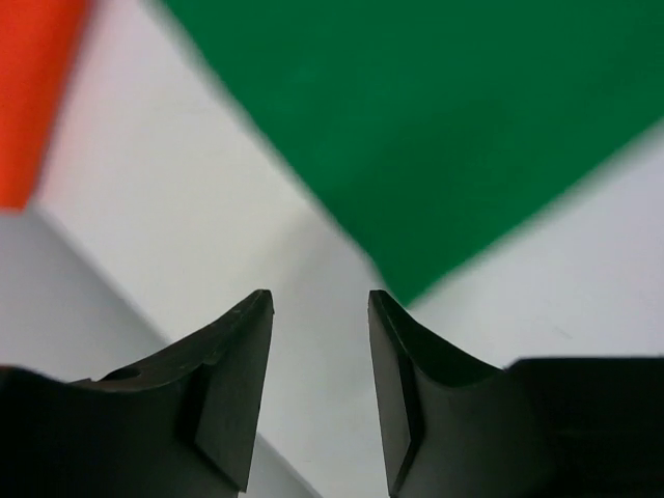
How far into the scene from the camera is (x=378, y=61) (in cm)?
19.7

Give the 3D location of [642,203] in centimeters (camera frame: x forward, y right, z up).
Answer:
(18.1, 13.9, 2.3)

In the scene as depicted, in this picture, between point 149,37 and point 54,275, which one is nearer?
point 149,37

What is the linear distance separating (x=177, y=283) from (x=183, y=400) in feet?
0.885

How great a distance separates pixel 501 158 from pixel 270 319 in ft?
0.437

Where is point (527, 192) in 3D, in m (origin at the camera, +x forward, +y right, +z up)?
(0.196, 0.094, 0.030)

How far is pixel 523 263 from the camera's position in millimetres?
212

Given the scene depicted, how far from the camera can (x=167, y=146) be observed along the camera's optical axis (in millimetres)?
266

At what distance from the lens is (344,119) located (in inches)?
8.47

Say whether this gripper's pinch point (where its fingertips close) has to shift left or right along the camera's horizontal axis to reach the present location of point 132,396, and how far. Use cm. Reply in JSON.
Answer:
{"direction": "left", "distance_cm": 1.9}

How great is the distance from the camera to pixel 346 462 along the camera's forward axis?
1.098 ft

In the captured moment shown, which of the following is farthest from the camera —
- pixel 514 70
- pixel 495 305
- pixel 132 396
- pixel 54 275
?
pixel 54 275

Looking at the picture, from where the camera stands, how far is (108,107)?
0.270m

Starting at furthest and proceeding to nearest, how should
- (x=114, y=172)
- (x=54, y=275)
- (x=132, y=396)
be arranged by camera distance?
(x=54, y=275) → (x=114, y=172) → (x=132, y=396)

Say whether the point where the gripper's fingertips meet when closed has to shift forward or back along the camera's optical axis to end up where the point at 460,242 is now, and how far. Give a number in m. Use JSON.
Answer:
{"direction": "forward", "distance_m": 0.070}

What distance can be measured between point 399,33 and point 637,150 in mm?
117

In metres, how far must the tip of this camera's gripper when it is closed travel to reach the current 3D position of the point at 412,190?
0.096

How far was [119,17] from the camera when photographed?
24.0 centimetres

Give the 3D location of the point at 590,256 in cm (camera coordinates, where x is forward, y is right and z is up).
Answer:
(19.8, 12.7, -0.1)

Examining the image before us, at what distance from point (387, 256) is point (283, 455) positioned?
23.2 cm

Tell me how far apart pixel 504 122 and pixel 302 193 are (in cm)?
11.6

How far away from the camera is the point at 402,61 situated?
0.633 ft

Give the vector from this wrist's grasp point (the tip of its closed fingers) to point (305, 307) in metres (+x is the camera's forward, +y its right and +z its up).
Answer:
(0.130, -0.014, -0.020)

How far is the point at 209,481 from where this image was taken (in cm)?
8.0

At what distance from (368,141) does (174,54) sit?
0.420ft

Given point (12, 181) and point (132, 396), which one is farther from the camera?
point (12, 181)
